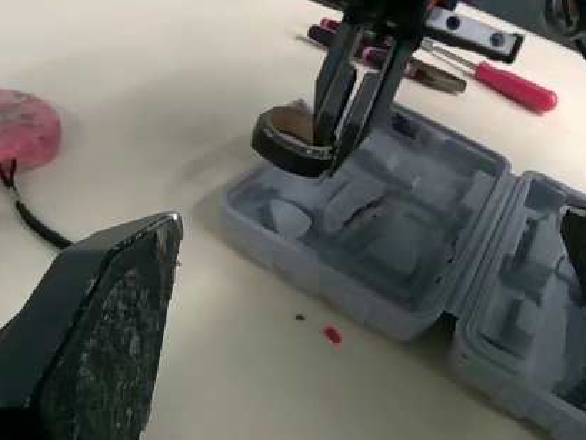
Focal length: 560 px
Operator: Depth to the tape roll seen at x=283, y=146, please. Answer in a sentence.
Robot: It's about 24.5 centimetres away.
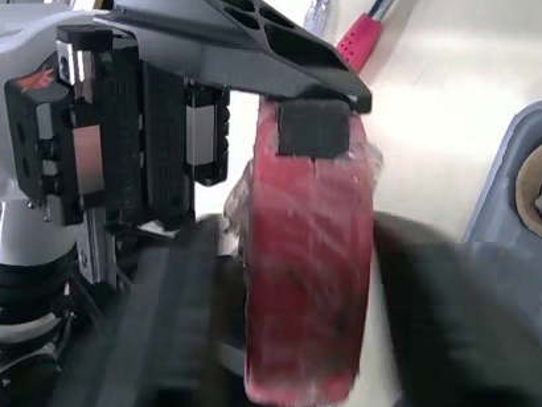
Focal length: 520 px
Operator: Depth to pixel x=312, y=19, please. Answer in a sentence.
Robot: It's about 35.3 centimetres away.
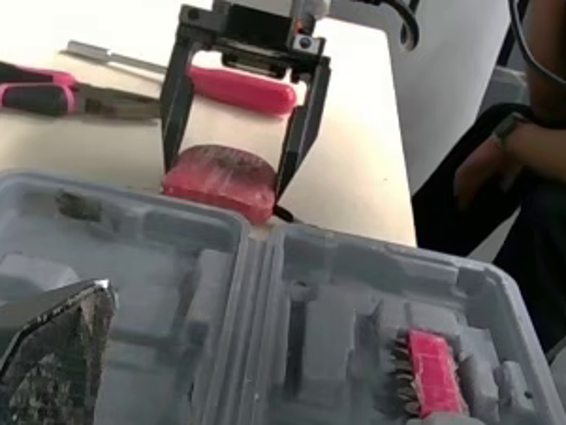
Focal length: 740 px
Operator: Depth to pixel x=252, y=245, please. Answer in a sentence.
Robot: It's about 32.8 centimetres away.
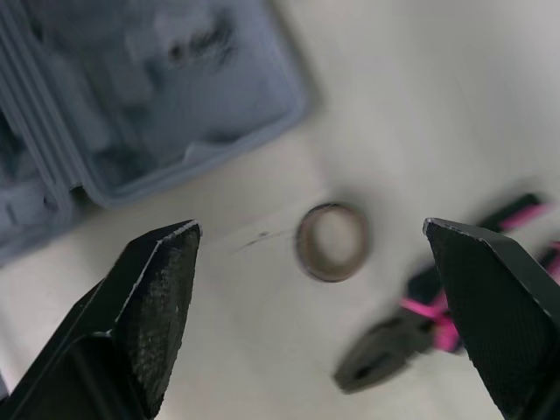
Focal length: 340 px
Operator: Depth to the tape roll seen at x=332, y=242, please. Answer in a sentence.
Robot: It's about 19.6 centimetres away.
